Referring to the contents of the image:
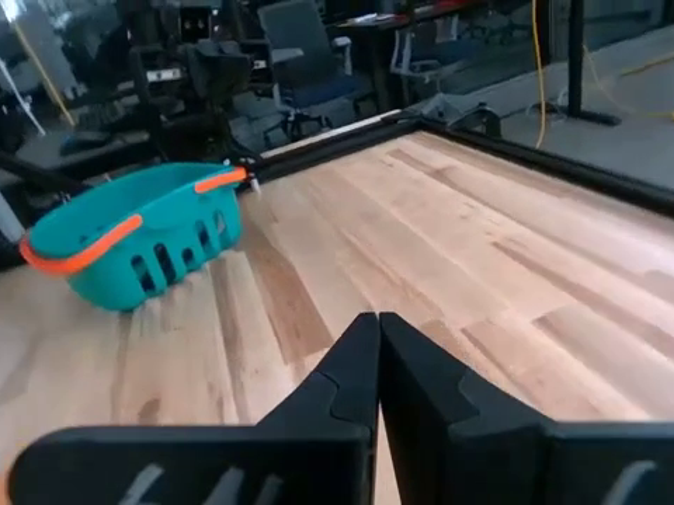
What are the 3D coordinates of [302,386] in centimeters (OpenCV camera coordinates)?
(-0.5, 2.0, 6.9)

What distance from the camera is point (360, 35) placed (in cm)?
265.6

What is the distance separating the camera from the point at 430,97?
3524 millimetres

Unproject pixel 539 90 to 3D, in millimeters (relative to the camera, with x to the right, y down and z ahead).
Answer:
(1585, -1267, 3536)

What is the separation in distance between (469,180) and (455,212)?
8.9cm

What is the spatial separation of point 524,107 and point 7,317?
11.824 feet

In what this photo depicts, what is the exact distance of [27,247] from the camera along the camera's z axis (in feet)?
1.53

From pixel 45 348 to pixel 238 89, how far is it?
357 millimetres

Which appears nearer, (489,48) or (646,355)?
(646,355)

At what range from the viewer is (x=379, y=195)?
0.60m

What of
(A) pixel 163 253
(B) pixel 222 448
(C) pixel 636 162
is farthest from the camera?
(C) pixel 636 162

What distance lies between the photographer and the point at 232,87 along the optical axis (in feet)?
1.79

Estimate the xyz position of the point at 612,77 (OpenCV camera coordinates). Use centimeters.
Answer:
(224.7, -142.5, 367.6)

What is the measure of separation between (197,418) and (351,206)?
0.34 m

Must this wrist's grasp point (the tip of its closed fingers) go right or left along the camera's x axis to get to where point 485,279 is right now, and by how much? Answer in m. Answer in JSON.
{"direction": "right", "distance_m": 0.119}

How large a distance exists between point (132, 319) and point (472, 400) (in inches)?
18.69

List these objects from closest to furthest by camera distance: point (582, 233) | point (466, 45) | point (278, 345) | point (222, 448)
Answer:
point (222, 448)
point (278, 345)
point (582, 233)
point (466, 45)

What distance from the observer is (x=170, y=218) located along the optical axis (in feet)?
1.56

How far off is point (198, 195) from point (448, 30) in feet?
11.82

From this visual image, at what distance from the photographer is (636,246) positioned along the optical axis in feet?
1.28

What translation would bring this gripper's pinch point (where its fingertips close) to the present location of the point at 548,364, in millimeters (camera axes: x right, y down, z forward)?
(132, 57, 196)

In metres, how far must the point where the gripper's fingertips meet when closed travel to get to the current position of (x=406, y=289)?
0.31

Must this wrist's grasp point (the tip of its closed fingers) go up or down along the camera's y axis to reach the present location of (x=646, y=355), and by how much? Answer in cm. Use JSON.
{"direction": "down", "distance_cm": 4.8}

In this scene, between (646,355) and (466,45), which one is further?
(466,45)

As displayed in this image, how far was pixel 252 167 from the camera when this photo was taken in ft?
2.49

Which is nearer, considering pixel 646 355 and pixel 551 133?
pixel 646 355

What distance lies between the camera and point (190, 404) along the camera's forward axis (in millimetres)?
346
